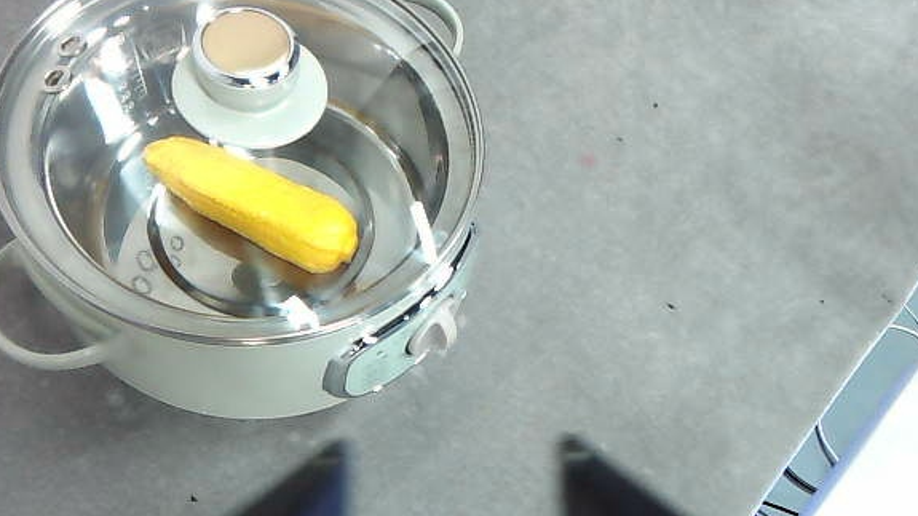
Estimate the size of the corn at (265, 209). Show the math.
Real span ≈ 13.7 cm
Opposite edges: (143, 155), (356, 250)
Span in the image = √((356 − 143)² + (250 − 155)²) = 233 px
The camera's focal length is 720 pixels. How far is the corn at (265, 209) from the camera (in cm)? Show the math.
Distance = focal length × real span / span in the image = 720 × 13.7 / 233 = 42.3 cm
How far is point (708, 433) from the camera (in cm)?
49.5
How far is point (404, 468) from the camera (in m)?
0.451
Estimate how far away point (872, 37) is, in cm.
68.8
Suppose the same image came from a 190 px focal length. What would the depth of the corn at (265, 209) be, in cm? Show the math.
Distance = focal length × real span / span in the image = 190 × 13.7 / 233 = 11.2 cm
